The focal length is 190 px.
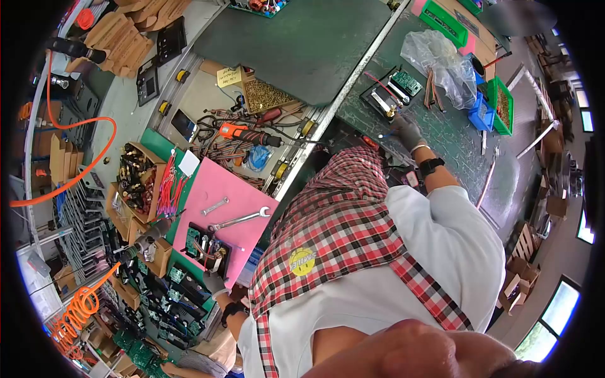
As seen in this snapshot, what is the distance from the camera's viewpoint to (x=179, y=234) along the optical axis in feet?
1.914

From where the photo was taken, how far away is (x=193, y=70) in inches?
22.89

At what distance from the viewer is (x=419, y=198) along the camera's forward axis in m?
0.259

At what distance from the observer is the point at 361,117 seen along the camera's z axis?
53.4 centimetres

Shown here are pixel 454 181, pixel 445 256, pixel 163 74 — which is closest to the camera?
pixel 445 256

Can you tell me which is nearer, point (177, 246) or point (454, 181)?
point (454, 181)

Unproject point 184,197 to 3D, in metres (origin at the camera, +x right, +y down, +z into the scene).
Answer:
(-0.412, 0.044, 0.573)

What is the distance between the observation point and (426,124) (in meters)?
0.533

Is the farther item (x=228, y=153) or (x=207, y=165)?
(x=228, y=153)

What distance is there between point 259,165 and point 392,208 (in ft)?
1.614

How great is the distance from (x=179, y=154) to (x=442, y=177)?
773 millimetres

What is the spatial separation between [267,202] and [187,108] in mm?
503

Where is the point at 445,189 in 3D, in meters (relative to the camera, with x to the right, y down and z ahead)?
(0.264, 0.009, 0.293)

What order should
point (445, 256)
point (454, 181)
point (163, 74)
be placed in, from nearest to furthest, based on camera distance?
1. point (445, 256)
2. point (454, 181)
3. point (163, 74)

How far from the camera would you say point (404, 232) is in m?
0.195

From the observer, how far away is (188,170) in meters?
0.561

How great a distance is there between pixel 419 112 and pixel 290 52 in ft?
1.524

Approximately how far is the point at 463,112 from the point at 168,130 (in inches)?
46.81

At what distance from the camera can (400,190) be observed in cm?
25.3

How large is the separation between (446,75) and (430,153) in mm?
399

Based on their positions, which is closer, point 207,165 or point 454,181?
point 454,181

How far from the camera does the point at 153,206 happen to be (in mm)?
536

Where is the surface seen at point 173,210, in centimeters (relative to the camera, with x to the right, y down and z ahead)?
(-47.2, 9.1, 57.8)
